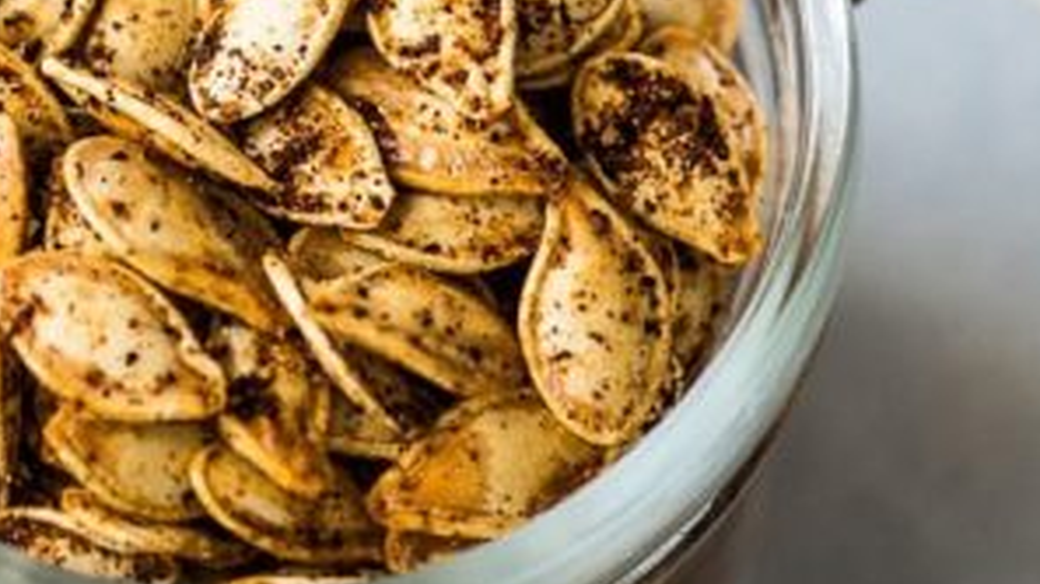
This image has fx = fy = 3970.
Operator: Estimate the distance from the camera to the spot at pixel column 775, row 312. Report lengths in cm. Leave out the unit.
Robot: 30.3
Operator: In three-dimensional space, how far apart are the spot at pixel column 667, row 57 and the pile of pumpkin seeds at column 253, row 155 (cm)? Leave out the unit.
Robot: 3.6
Operator: So is the pile of pumpkin seeds further from the camera than 56 centimetres, would you say? Yes or no?
Robot: No
Operator: What's the length of the vector from the spot at pixel column 299, row 22 to the single pumpkin seed at column 597, row 319 (cm)? Leave out the unit.
Robot: 3.3
Operator: Find the distance between the single pumpkin seed at column 597, row 319 and the camera. Report lengths in cm. Leave out the unit.
Robot: 30.4
Operator: Tell me how far into the scene the spot at pixel column 667, row 57 sits, measured from the camera. Report lengths in cm. Leave out the unit.
Robot: 32.1
Operator: Range to the spot at pixel column 299, row 22 (cm)? Leave out the unit.
Robot: 31.1
